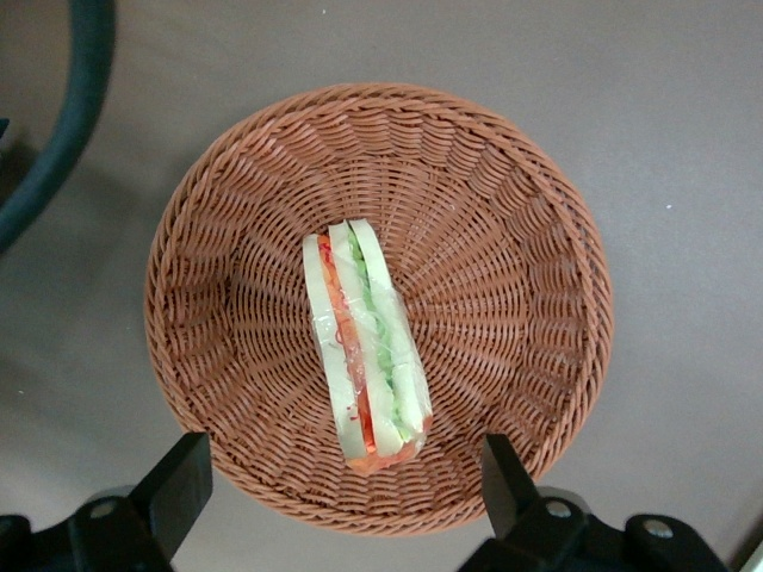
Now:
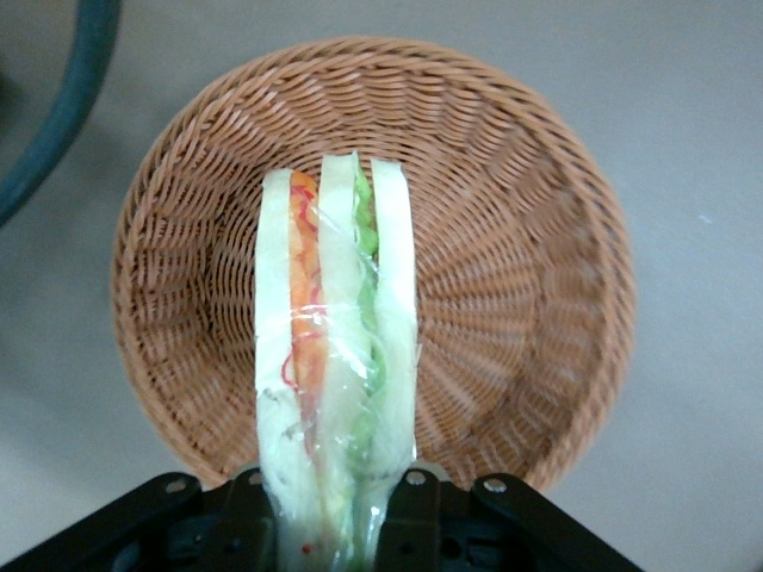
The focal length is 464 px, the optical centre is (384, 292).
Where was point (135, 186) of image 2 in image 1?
[159, 234]
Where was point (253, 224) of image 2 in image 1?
[265, 256]
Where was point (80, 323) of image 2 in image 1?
[115, 360]
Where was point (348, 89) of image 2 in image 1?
[338, 129]
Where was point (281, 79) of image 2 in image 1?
[280, 128]
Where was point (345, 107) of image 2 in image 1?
[336, 144]
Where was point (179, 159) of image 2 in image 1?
[196, 206]
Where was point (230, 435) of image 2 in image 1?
[264, 447]
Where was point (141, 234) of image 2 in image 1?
[168, 275]
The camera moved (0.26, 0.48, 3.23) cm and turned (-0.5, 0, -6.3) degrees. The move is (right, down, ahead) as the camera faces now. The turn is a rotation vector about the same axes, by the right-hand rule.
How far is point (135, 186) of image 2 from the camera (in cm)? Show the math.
Match in image 1: (159, 234)
Lens distortion: small
Without the rotation = (159, 234) rotated by (0.5, 0, 6.3) degrees = (167, 206)
Parallax in x = 167 - 135 = 32 px
Pixels from centre = 167 - 384 = -217 px
Depth = (focal length · move right - pixels from centre · move ahead) / parallax = (464 · 0.26 - (-217) · 3.23) / 32 = (120.64 - (-700.91)) / 32 = 821.55 / 32 = 25.7 cm
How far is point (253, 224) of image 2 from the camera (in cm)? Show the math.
Match in image 1: (265, 256)
Lens distortion: small
Without the rotation = (265, 256) rotated by (0.5, 0, 6.3) degrees = (270, 239)
Parallax in x = 270 - 253 = 17 px
Pixels from centre = 270 - 384 = -114 px
Depth = (focal length · move right - pixels from centre · move ahead) / parallax = (464 · 0.26 - (-114) · 3.23) / 17 = (120.64 - (-368.22)) / 17 = 488.86 / 17 = 28.8 cm
